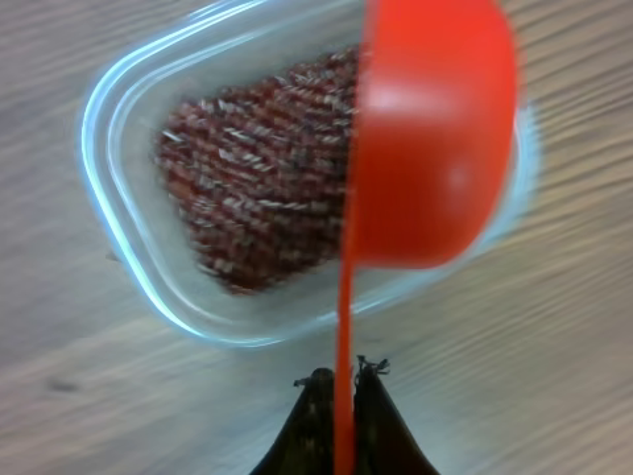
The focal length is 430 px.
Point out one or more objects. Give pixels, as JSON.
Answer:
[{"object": "clear colourless tub", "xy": [115, 119]}, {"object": "bright orange-red scoop", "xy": [431, 132]}]

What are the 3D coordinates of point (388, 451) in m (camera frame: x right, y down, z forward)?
(0.010, 0.030, 0.060)

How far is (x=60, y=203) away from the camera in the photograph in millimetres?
219

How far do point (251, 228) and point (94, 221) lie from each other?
0.086 meters

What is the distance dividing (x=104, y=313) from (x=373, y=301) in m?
0.139

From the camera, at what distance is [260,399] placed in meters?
0.238

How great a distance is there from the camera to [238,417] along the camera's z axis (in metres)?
0.238

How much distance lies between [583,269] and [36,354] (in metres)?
0.305

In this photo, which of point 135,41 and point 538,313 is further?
point 538,313

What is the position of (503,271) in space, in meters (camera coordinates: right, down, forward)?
(0.110, 0.020, 0.243)

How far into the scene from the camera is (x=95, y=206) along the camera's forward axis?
22.0 cm

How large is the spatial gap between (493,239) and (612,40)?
5.40 inches

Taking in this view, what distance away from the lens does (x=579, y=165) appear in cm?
24.0

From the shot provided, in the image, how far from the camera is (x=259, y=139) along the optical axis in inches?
7.44

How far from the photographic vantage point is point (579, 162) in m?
0.240

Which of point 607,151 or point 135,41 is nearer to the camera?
point 135,41

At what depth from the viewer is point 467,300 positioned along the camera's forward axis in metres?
0.243
